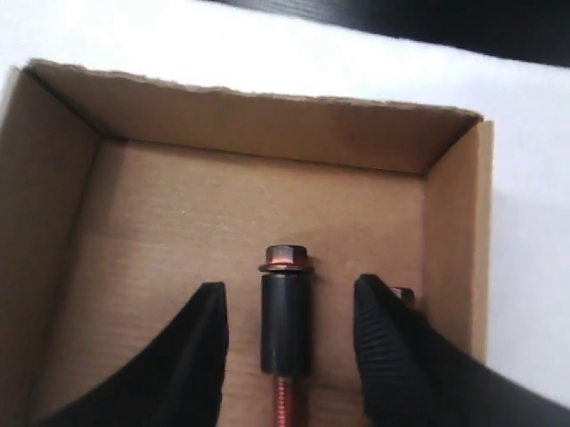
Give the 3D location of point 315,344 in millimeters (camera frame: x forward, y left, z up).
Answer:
(154, -9, -53)

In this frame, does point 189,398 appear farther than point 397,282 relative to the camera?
No

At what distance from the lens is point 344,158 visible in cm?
16.7

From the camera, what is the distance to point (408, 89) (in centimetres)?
18.4

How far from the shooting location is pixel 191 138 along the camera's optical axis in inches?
6.65

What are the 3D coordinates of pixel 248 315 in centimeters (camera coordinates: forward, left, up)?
(15.9, 1.5, -4.4)

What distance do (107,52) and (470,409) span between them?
0.618ft

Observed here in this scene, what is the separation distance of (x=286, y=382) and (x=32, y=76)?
5.02 inches

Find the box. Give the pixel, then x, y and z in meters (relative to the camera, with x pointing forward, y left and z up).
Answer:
(259, 124), at (0.150, 0.010, 0.024)

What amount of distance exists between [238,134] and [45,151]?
0.215 ft

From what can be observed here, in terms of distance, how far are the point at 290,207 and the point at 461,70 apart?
94mm

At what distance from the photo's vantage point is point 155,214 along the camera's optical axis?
0.170 metres

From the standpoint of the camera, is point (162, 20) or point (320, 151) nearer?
point (320, 151)

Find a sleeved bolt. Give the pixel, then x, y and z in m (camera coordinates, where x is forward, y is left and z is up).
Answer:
[285, 311], at (0.144, 0.001, -0.039)

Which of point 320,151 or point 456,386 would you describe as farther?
point 320,151

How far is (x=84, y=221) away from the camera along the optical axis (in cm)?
17.0

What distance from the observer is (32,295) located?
0.496 feet

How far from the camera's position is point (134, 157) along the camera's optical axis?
0.578ft

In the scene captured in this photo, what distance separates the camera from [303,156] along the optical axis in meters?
0.170
